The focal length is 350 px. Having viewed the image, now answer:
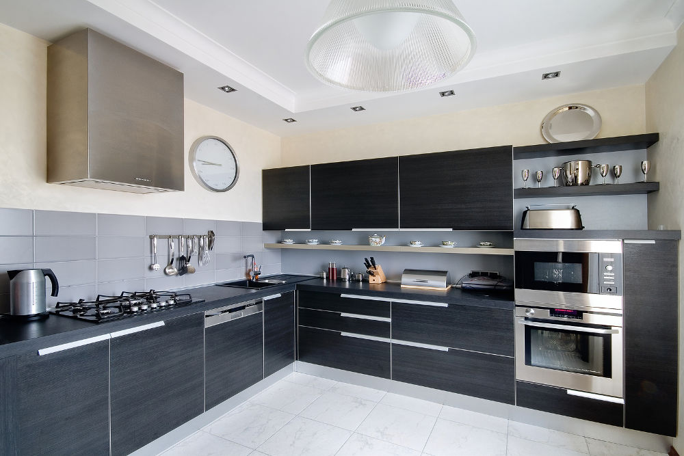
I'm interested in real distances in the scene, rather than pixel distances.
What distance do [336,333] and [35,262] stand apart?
2.16m

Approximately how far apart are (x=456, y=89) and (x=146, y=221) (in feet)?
8.37

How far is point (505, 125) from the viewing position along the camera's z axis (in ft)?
9.98

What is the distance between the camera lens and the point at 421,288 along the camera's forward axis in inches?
119

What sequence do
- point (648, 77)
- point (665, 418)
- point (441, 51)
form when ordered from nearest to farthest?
point (441, 51)
point (665, 418)
point (648, 77)

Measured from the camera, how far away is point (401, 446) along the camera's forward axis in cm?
223

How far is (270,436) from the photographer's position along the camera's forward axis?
2328mm

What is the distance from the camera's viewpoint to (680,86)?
81.5 inches

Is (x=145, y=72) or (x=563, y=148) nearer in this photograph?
(x=145, y=72)

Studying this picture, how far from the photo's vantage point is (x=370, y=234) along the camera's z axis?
3619 mm

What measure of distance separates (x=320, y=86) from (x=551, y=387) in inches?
114

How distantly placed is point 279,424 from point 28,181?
216 cm

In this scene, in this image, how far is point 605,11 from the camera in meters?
2.06

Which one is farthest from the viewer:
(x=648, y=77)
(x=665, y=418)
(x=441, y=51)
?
(x=648, y=77)

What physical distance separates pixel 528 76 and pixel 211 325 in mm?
2834

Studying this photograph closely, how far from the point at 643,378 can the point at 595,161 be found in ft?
5.09

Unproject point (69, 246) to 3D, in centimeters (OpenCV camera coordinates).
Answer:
(-166, 11, 216)

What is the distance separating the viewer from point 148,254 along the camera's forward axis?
263 centimetres

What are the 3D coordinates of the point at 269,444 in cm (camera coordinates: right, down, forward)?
(-46, 137, 224)

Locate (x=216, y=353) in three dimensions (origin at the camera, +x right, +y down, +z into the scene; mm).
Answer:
(-873, 875, 2465)

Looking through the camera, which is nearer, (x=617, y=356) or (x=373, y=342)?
(x=617, y=356)

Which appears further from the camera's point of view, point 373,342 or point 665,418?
point 373,342

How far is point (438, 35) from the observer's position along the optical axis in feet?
4.05
